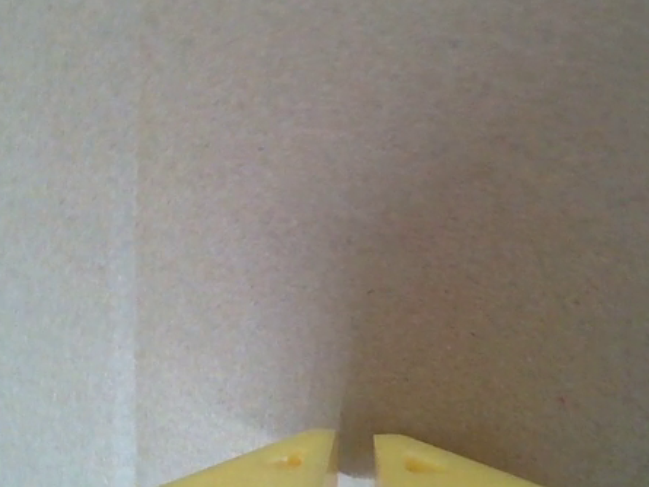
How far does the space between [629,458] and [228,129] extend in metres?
0.075

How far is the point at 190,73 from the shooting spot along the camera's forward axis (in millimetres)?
88

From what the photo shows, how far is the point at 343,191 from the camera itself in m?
0.083

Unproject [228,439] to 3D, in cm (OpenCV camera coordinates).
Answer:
(-1.8, 3.7, 11.0)

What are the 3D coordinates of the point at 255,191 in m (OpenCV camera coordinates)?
(-0.011, -0.008, 0.090)

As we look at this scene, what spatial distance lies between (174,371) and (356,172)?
2.17 inches

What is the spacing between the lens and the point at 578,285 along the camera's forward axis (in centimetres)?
7.4

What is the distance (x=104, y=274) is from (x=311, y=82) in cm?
5.6

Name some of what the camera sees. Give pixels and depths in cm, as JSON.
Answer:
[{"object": "paper box", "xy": [468, 102], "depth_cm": 7.2}]

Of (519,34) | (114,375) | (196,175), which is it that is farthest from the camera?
(114,375)

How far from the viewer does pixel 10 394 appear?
0.440 ft

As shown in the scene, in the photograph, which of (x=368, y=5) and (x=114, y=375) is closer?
(x=368, y=5)

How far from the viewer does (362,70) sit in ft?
0.251

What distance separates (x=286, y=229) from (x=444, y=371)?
1.27 inches

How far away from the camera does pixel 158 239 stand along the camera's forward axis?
101 millimetres

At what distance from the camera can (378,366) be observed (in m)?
0.090

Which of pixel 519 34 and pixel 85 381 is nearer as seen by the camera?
pixel 519 34

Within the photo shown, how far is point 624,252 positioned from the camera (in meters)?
0.070
